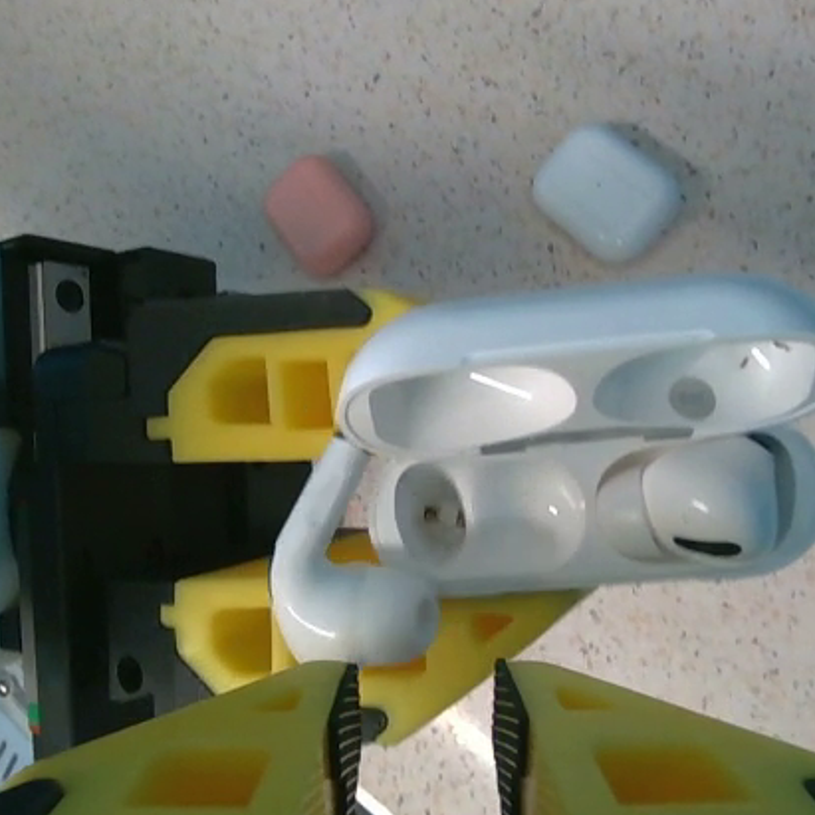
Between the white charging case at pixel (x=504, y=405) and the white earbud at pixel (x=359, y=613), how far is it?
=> roughly 0.035 m
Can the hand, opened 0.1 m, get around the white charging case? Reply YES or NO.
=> YES
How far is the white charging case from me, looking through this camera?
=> roughly 0.102 m
